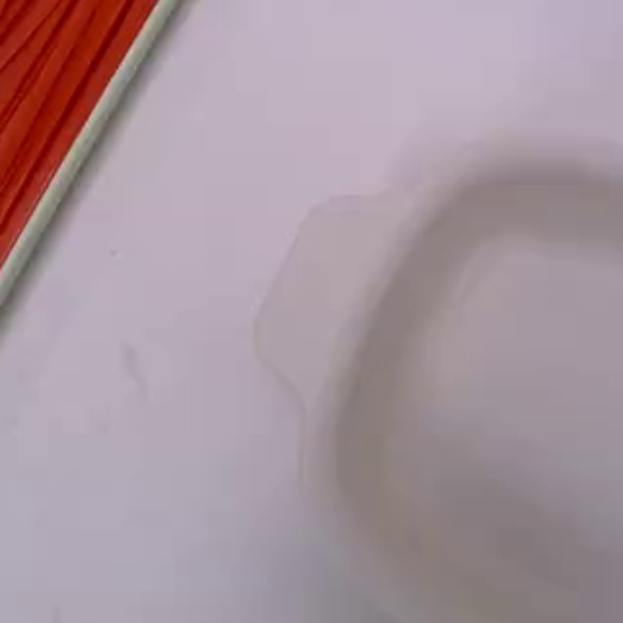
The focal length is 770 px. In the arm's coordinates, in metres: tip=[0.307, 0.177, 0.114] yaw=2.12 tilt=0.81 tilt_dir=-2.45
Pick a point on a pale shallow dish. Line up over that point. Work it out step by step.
Pale shallow dish: at (590, 365)
Where the gripper would land: (371, 534)
Offset right in the picture ~ 0.068 m
Offset up in the picture ~ 0.050 m
Picture right, in the arm's axes = (cos(yaw), sin(yaw)) = (cos(2.12), sin(2.12)) = (-0.522, 0.853)
Picture up, in the arm's axes = (-sin(yaw), cos(yaw)) = (-0.853, -0.522)
Move = offset right * picture right + offset up * picture up = 0.068 * (-0.522, 0.853) + 0.050 * (-0.853, -0.522) = (-0.078, 0.032) m
New position = tip + move = (0.307, 0.177) + (-0.078, 0.032) = (0.229, 0.209) m
Length of the move = sqrt((-0.078)**2 + 0.032**2) = 0.084 m
Lined up before the move (within 0.02 m)? 0.084 >= 0.02, so no
